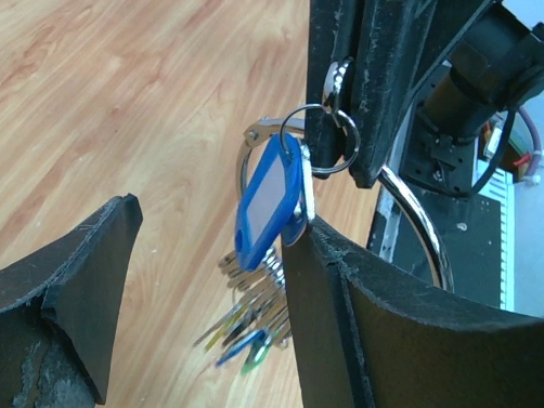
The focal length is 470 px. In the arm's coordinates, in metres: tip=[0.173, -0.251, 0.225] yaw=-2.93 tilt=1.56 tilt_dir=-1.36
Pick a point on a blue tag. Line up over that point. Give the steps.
Blue tag: pixel (269, 201)
Where the gripper would land: (160, 375)
Offset right in the picture ≈ 0.010 m
Offset up in the picture ≈ -0.019 m, ignoring height (the point only appears above the landing spot because of the viewpoint)
Picture right, in the arm's axes = (cos(yaw), sin(yaw)) = (cos(-2.93), sin(-2.93)) = (-0.978, -0.210)
Picture up, in the arm's axes = (-sin(yaw), cos(yaw)) = (0.210, -0.978)
Move = offset right × picture right + offset up × picture up = 0.010 × (-0.978, -0.210) + (-0.019) × (0.210, -0.978) = (-0.014, 0.016) m
New position = tip + move = (0.173, -0.251) + (-0.014, 0.016) = (0.159, -0.235) m
Distance to move = √((-0.014)² + 0.016²) = 0.021 m
Already lined up (within 0.02 m)? 0.021 ≥ 0.02, so no
